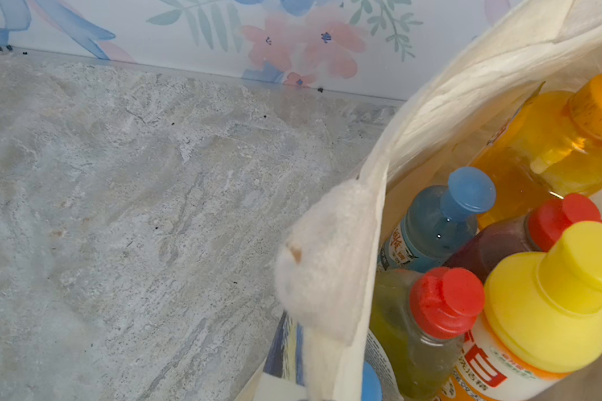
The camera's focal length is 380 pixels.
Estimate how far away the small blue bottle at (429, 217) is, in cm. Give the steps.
True size ≈ 4.5 cm
Opposite edges: (413, 201), (459, 248)
Size in the image = √((459 − 413)² + (248 − 201)²) = 66 px
Distance = focal length × true size ÷ size in the image = 380 × 4.5 ÷ 66 = 25.9 cm
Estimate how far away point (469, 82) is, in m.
0.153
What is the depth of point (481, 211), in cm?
24.2
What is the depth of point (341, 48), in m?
0.456
